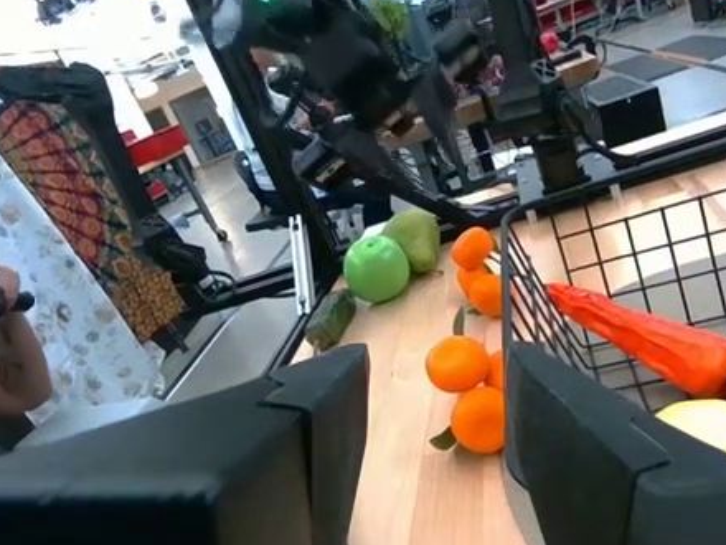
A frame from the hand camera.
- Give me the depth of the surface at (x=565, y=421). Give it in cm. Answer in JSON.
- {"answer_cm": 7.6}
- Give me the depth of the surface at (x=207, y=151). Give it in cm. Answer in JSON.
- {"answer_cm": 453.2}
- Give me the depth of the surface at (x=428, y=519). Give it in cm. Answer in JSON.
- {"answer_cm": 32.6}
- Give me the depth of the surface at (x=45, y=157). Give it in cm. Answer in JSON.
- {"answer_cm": 259.0}
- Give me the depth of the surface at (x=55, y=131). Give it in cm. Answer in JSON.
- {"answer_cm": 262.9}
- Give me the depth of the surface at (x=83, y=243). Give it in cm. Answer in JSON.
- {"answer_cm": 271.3}
